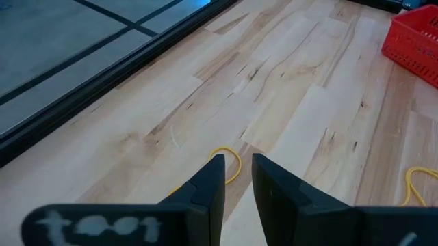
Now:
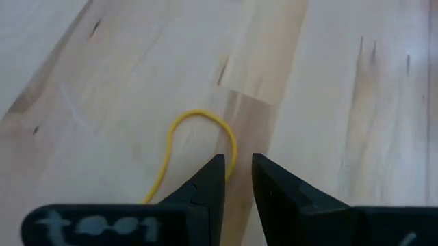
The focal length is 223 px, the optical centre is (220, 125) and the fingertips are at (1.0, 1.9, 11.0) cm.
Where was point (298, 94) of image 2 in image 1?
[280, 150]
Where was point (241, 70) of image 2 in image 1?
[252, 134]
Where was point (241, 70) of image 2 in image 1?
[252, 133]
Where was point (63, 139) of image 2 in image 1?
[166, 148]
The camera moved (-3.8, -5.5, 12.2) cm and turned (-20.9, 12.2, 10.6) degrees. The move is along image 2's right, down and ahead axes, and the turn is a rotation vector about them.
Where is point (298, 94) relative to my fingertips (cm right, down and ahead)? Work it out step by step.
Same point in image 1: (280, 150)
Lens distortion: small
Corrected for the turn = (280, 150) rotated by (20.9, -12.2, -10.6) degrees = (228, 61)
Shift in x = 228 − 298 = -70 px
Pixels from centre = 228 − 220 = 8 px
Depth = (focal length × move right − pixels from centre × move ahead) / shift = (223 × (-3.8) − 8 × 12.2) / (-70) = (-847.4 − 97.6) / (-70) = -945 / (-70) = 13.5 cm
Right of the camera = (x − centre x) × depth / focal length = (298 − 220) × 13.5 / 223 = 4.7 cm
Down from the camera = (y − centre y) × depth / focal length = (94 − 125) × 13.5 / 223 = -1.9 cm
From the fingertips = (right, down, depth) − fingertips = (4.7, -1.9, 13.5) − (1.0, 1.9, 11.0) = (3.7, -3.8, 2.5) cm
Would the fingertips close on that exact spot? no
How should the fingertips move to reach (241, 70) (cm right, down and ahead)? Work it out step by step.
Same point in image 1: (252, 134)
Lens distortion: small
Corrected for the turn = (252, 134) rotated by (20.9, -12.2, -10.6) degrees = (198, 48)
Shift in x = 198 − 241 = -43 px
Pixels from centre = 198 − 220 = -22 px
Depth = (focal length × move right − pixels from centre × move ahead) / shift = (223 × (-3.8) − (-22) × 12.2) / (-43) = (-847.4 − (-268.4)) / (-43) = -579 / (-43) = 13.5 cm
Right of the camera = (x − centre x) × depth / focal length = (241 − 220) × 13.5 / 223 = 1.3 cm
Down from the camera = (y − centre y) × depth / focal length = (70 − 125) × 13.5 / 223 = -3.3 cm
From the fingertips = (right, down, depth) − fingertips = (1.3, -3.3, 13.5) − (1.0, 1.9, 11.0) = (0.3, -5.2, 2.5) cm
Would the fingertips close on that exact spot? no
